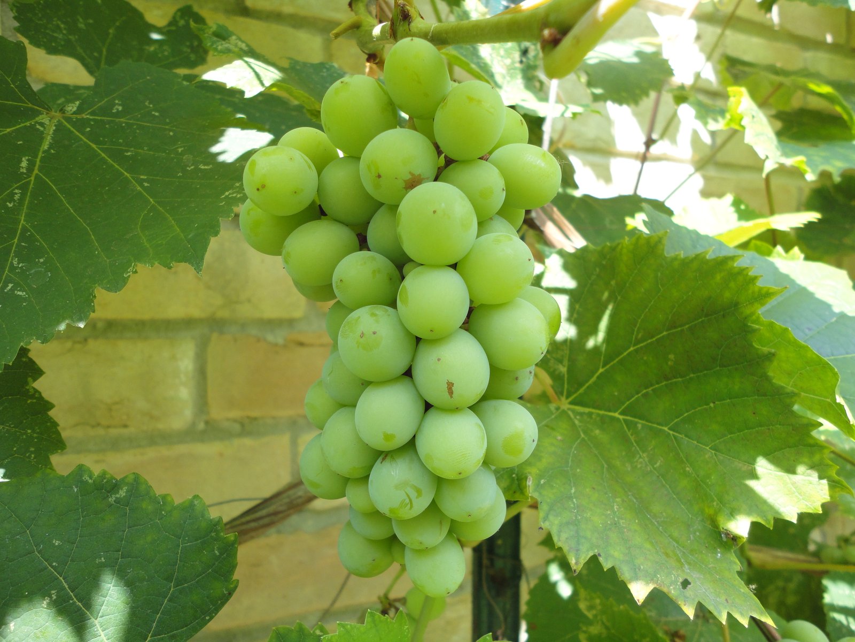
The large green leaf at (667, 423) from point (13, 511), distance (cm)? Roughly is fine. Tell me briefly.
I'd say 20 centimeters.

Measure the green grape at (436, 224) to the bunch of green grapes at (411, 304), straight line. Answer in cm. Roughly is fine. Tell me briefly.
Straight line: 2 centimeters.

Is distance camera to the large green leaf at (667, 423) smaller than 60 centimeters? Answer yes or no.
yes

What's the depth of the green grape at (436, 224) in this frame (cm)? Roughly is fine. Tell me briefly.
It's roughly 17 centimeters from the lens.

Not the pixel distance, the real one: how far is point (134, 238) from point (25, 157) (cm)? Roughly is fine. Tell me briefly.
They're about 5 centimeters apart.

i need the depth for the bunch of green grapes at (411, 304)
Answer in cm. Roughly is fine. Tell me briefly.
Approximately 18 centimeters.

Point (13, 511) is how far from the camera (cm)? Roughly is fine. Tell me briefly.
21 centimeters from the camera.

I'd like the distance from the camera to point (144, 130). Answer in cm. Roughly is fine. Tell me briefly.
It's roughly 26 centimeters from the lens.

